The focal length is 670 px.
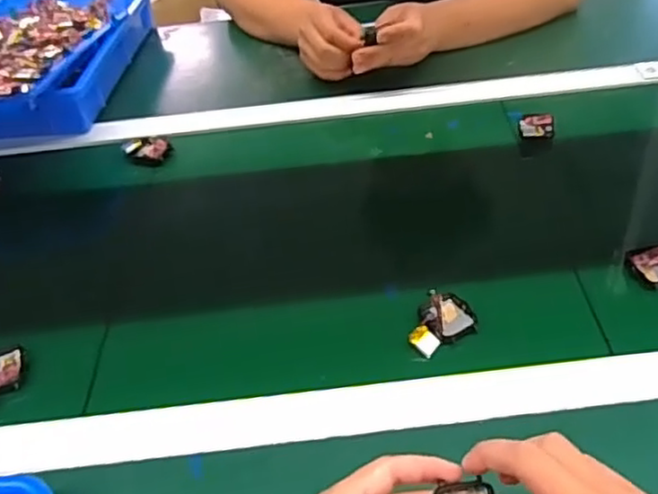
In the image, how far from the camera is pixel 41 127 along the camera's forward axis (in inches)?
31.15

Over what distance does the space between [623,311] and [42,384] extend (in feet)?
1.553

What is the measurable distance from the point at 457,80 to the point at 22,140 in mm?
539

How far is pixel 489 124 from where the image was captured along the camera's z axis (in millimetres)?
787

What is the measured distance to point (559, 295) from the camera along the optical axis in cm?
54.8

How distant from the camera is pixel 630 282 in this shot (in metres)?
0.548

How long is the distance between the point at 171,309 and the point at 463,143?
0.400 m

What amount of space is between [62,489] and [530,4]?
74.8 cm

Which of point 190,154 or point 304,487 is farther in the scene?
point 190,154

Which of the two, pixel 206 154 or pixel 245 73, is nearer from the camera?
pixel 206 154

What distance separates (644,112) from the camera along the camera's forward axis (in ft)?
2.721

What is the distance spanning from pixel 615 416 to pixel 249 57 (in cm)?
70.3

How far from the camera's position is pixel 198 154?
0.790 m

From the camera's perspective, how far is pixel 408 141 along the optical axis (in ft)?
2.716

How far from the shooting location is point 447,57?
85.8 centimetres

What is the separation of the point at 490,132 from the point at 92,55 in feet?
1.603

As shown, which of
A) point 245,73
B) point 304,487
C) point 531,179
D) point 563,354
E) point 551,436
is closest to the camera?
point 551,436

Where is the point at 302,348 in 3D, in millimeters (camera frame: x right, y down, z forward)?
(-24, 91, 603)

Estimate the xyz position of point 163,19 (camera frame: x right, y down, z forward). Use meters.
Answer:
(-0.565, -0.782, 2.342)

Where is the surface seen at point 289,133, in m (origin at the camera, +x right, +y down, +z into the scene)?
(-0.048, -0.139, 0.823)

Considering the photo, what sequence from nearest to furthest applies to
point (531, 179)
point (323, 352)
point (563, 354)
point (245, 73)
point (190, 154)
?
point (563, 354) < point (323, 352) < point (190, 154) < point (245, 73) < point (531, 179)

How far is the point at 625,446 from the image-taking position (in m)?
0.453

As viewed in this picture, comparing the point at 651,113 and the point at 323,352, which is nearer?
the point at 323,352
